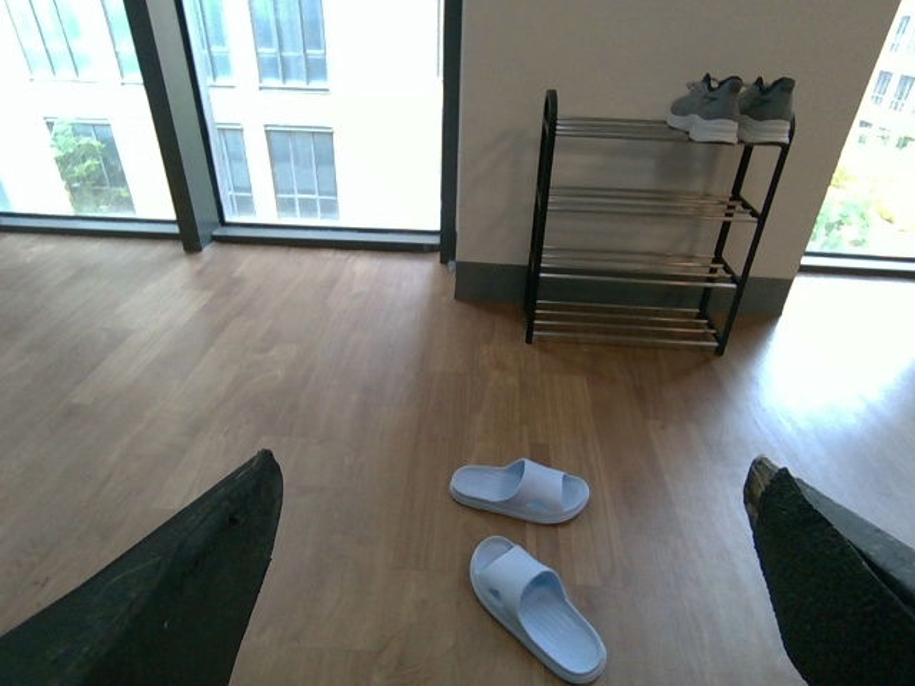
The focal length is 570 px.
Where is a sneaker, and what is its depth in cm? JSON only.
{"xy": [706, 113], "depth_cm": 102.7}
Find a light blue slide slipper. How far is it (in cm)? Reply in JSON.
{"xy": [522, 592], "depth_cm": 65.3}
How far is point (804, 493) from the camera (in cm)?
8.6
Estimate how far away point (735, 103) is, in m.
1.000
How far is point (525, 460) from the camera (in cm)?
85.3
